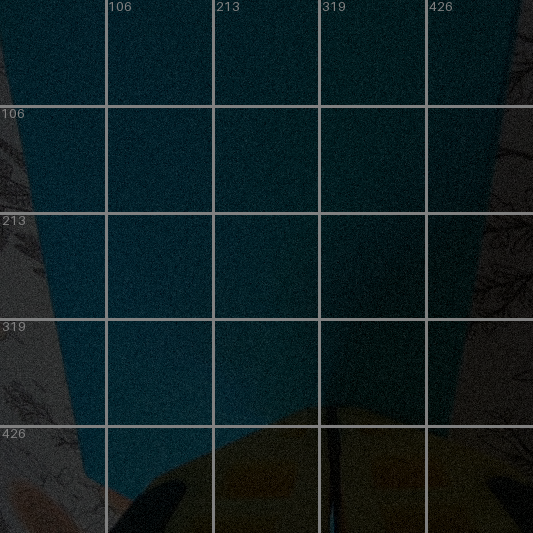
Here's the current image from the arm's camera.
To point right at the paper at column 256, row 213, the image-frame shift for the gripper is up.
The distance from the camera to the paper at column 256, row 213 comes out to 8 centimetres.
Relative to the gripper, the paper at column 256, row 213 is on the left.
